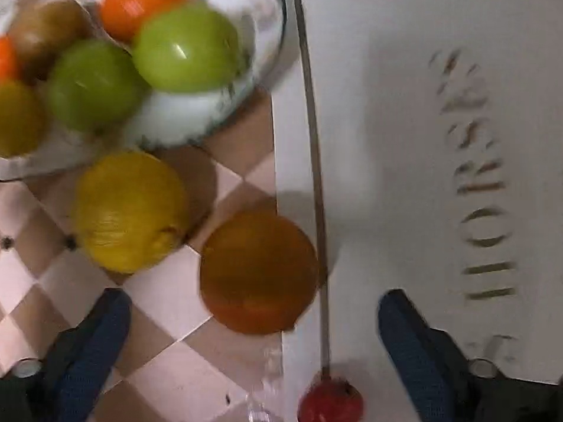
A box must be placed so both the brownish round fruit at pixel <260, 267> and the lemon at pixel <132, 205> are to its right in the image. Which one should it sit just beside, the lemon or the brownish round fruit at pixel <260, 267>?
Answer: The lemon.
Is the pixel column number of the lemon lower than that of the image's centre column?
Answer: Yes.
